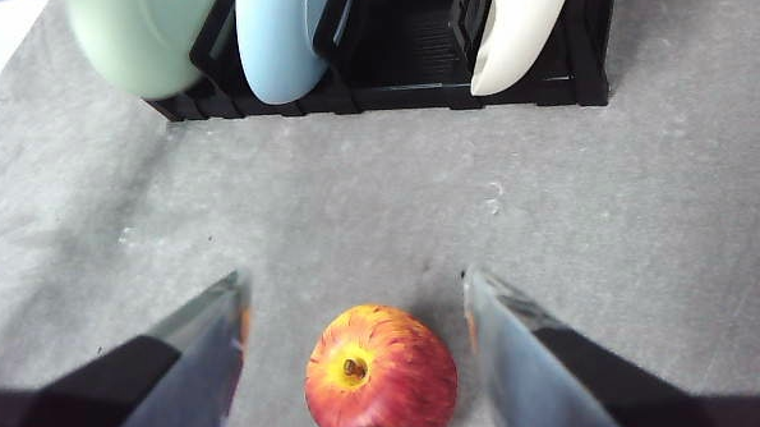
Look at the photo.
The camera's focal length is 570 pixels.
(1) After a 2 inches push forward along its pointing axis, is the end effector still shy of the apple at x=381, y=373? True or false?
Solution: True
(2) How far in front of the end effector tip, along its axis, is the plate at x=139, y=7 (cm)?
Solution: Estimated 30.3 centimetres.
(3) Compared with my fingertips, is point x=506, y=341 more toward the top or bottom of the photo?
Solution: Point x=506, y=341 is nearer the bottom of the photo than the fingertips.
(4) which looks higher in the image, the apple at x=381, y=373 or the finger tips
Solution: In the image, the finger tips appear higher than the apple at x=381, y=373.
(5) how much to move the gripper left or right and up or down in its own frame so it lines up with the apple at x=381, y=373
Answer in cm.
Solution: Shift 0.9 centimetres to the right and 10.9 centimetres down.
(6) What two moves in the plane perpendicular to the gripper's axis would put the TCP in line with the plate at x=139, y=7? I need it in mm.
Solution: In the gripper's own frame, pointing the fingers straight at the plate at x=139, y=7 calls for a shift of 154 millimetres to the left and 33 millimetres up.
